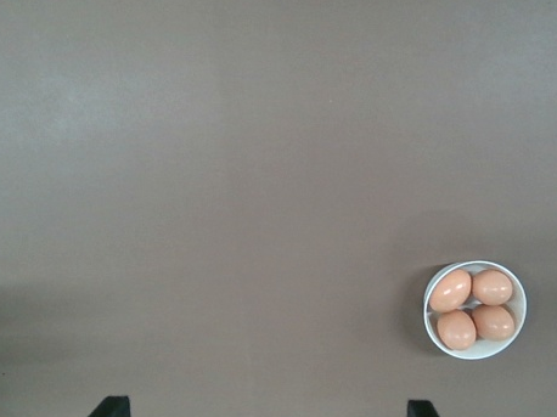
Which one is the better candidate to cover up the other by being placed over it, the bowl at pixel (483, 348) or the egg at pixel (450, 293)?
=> the bowl
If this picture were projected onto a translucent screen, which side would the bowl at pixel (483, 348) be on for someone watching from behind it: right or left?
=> left
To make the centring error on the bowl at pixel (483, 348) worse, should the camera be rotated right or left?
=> left
